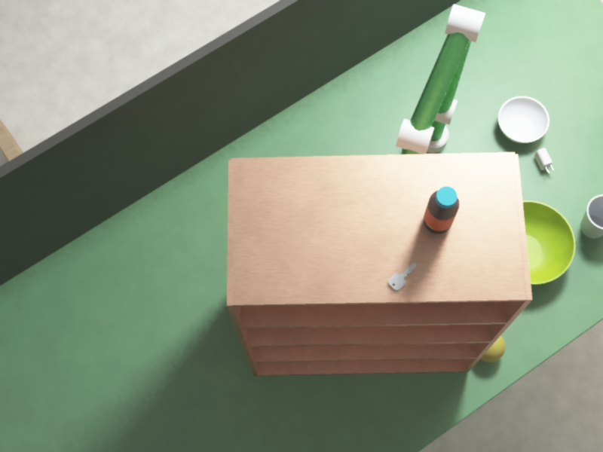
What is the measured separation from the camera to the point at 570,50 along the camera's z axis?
222.2 cm

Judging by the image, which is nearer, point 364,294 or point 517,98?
point 364,294

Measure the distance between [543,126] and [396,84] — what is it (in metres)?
0.36

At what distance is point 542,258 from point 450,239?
70.1 centimetres

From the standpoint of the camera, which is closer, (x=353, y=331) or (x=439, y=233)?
(x=439, y=233)

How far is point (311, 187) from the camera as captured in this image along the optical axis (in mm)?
1450

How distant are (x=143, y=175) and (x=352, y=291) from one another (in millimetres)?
788

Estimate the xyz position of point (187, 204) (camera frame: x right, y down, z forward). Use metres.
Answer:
(-0.263, -0.049, 2.107)

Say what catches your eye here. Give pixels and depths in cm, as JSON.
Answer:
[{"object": "key", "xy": [400, 278], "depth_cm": 139.5}, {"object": "charger", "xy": [543, 160], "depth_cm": 209.1}]

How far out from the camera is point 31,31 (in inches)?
131.93

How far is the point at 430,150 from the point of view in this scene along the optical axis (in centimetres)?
212.3

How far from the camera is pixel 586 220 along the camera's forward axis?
2000 mm

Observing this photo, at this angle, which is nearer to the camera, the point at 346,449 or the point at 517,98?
the point at 346,449

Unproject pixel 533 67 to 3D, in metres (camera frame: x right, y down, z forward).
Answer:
(0.559, -0.383, 2.209)

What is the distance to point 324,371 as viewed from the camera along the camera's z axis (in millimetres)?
1968

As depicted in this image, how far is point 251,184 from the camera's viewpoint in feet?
4.77

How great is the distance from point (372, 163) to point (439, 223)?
15.9 centimetres

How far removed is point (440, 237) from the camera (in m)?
1.42
